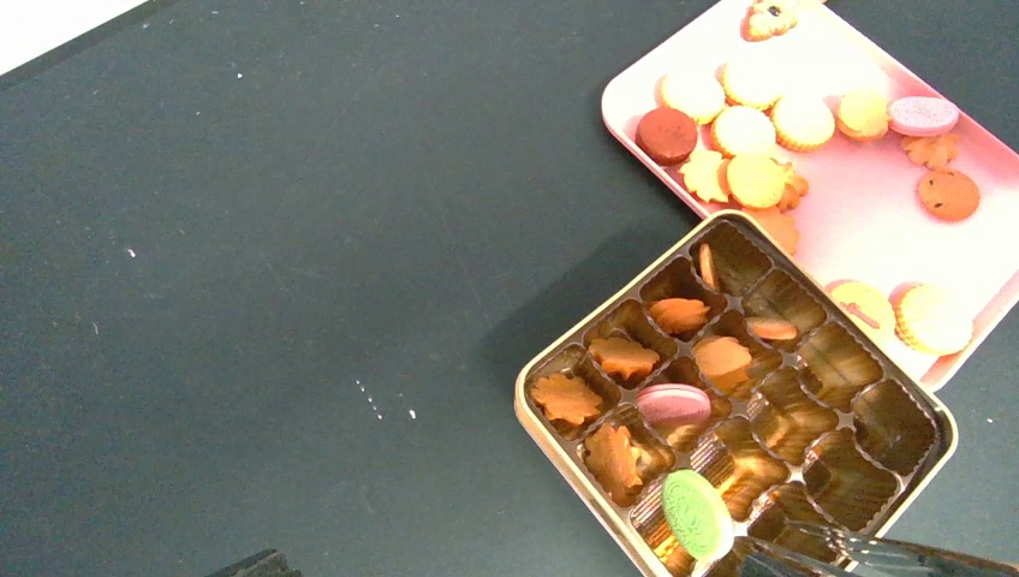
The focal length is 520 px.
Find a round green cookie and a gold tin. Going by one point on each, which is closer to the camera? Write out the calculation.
Round green cookie: pixel (684, 487), depth ≈ 25.4 cm
Gold tin: pixel (822, 444), depth ≈ 29.6 cm
Comparison: 25.4 < 29.6
Closer to the camera: round green cookie
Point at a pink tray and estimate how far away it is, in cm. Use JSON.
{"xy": [871, 239], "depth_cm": 37.3}
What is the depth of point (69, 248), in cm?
35.9
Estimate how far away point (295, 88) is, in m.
0.404
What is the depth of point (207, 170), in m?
0.379
